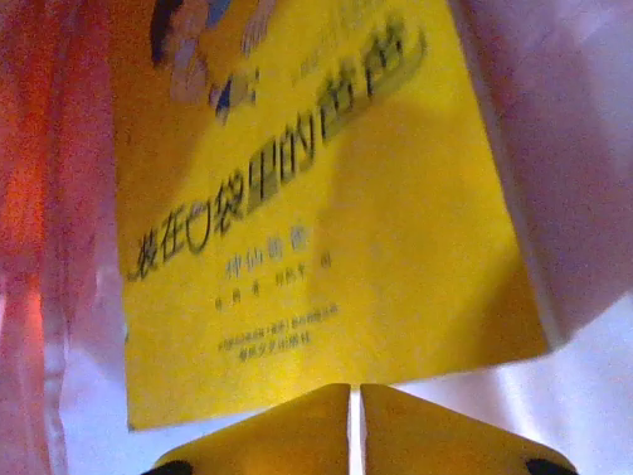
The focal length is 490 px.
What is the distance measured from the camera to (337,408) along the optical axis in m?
0.083

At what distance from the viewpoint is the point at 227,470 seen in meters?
0.065

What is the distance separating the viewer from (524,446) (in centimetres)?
6.5

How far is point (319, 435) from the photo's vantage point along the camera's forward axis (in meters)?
0.073
